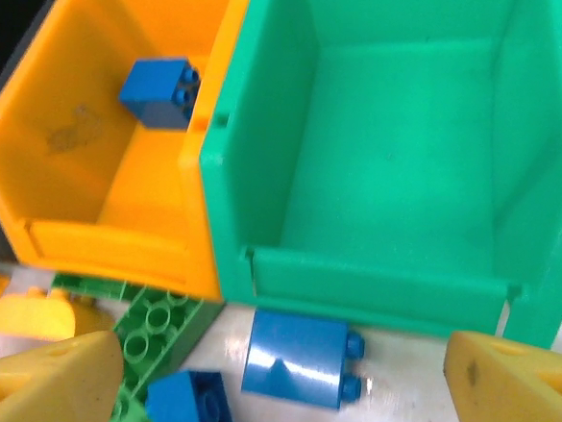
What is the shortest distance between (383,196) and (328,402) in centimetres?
10.0

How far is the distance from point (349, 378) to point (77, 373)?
0.10m

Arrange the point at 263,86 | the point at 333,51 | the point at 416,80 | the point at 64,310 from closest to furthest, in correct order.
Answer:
1. the point at 263,86
2. the point at 64,310
3. the point at 416,80
4. the point at 333,51

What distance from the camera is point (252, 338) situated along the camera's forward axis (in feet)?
0.50

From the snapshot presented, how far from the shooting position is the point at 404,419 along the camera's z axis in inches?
6.05

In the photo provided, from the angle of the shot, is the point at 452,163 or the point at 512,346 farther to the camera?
the point at 452,163

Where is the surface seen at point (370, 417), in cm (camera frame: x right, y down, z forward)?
(3.7, 8.6, 15.7)

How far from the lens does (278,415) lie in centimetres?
16.7

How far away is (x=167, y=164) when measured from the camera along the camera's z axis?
0.24 metres

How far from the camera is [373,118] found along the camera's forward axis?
8.26 inches

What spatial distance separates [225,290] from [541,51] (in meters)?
0.14

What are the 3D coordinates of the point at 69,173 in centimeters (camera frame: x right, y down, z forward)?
(-12.0, -2.1, 21.2)

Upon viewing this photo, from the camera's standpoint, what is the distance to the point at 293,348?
0.480 feet

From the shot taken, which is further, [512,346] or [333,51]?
[333,51]

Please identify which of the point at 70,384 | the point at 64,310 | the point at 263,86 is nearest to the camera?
the point at 70,384

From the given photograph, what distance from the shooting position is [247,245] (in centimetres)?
15.3

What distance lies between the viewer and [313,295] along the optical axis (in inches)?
5.76

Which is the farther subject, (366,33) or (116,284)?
(366,33)

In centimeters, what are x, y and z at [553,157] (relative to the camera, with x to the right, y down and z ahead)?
(8.1, -1.6, 11.1)

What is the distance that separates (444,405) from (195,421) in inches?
3.91

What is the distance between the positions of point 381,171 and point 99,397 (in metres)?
0.16

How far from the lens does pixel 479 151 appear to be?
0.19 metres

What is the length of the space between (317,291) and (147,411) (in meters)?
0.09
